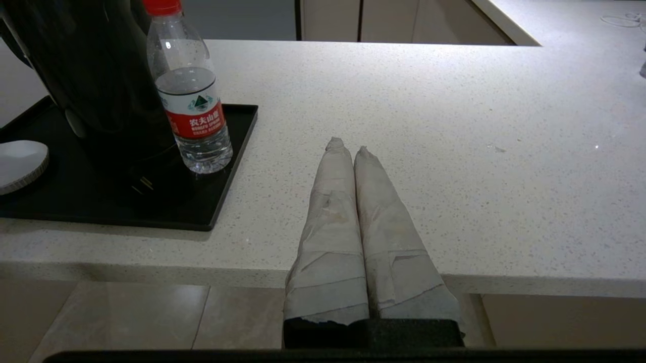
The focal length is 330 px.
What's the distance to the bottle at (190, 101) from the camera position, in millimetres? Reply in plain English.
Along the camera's viewing axis, the bottle at (190, 101) is 349 mm out.
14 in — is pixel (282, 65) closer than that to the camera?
No
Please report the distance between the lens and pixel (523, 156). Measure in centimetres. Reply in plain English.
Pixel (523, 156) has a depth from the camera of 46.1 cm.
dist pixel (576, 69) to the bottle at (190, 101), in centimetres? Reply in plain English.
A string stretched from pixel (576, 69) to the bottle at (190, 101) would measure 73.7 cm.
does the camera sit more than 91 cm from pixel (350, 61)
No
